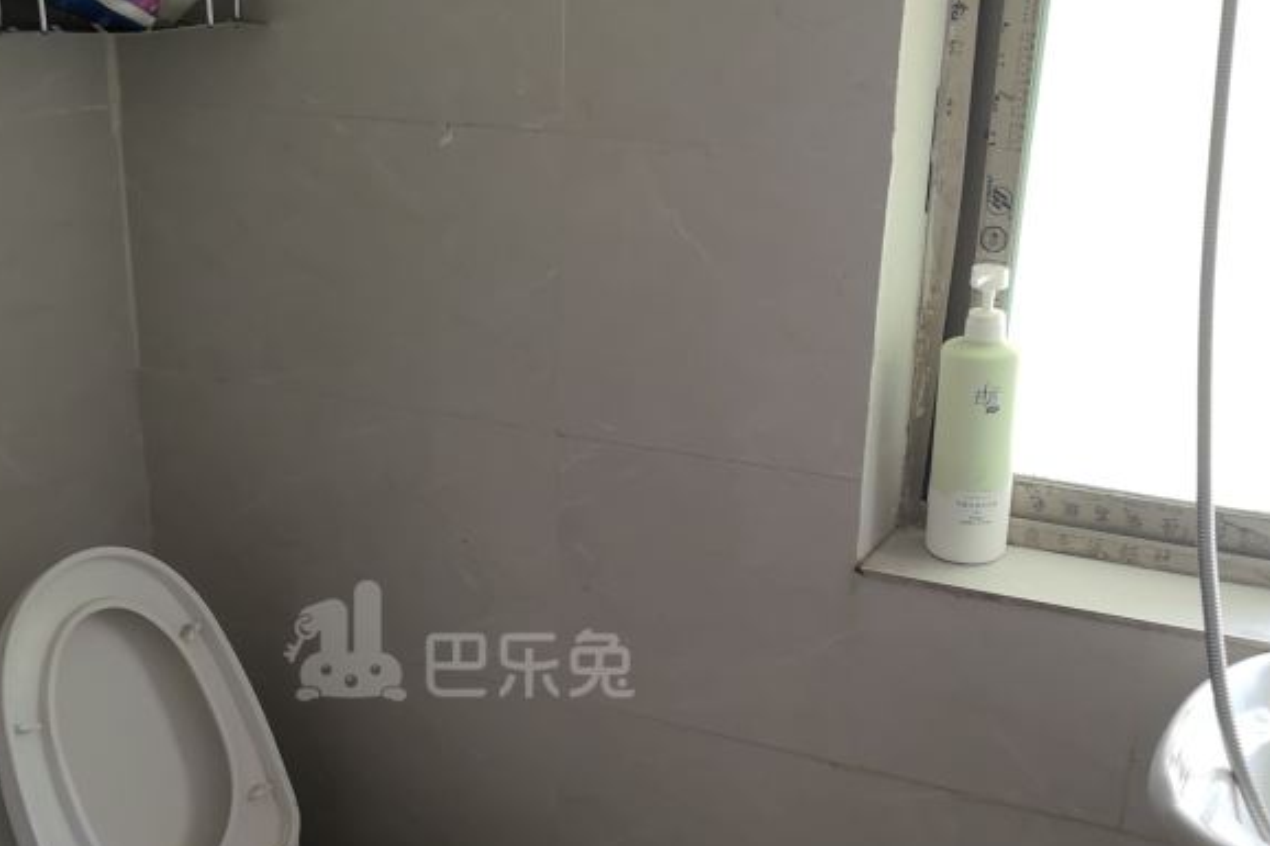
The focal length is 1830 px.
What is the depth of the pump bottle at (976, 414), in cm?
171.0
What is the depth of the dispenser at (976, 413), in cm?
171.0
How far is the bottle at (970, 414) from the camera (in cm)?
171.0
